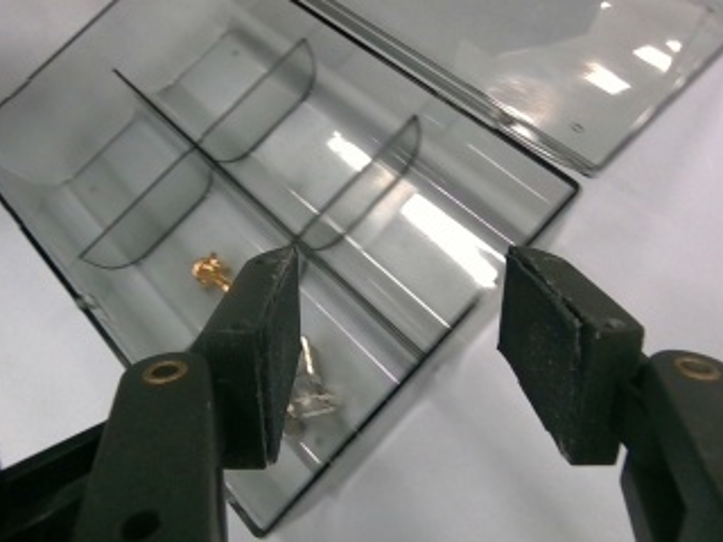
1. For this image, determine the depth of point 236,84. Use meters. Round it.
0.22 m
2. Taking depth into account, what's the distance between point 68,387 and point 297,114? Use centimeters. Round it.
14 cm
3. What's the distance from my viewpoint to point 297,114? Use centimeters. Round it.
21 cm
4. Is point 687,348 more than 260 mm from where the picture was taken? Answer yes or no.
no
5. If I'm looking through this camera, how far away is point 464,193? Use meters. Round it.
0.18 m
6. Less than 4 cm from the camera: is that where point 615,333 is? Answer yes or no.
no
